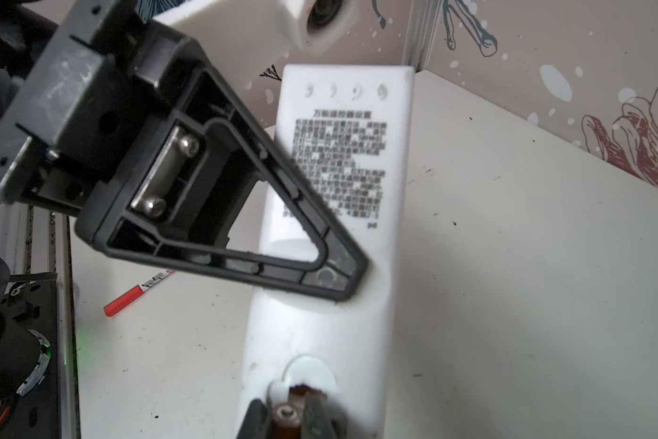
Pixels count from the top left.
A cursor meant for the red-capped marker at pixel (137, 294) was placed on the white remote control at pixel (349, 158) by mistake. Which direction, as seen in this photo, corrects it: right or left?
Left.

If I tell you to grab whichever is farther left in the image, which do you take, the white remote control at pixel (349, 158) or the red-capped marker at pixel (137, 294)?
The red-capped marker.

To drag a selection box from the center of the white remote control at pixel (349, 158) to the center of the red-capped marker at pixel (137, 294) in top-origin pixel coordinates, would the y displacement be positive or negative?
Positive.

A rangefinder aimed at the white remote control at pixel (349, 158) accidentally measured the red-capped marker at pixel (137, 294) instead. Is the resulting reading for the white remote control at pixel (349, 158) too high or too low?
Too high.

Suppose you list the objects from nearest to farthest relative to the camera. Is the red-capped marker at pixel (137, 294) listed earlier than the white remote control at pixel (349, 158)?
No.

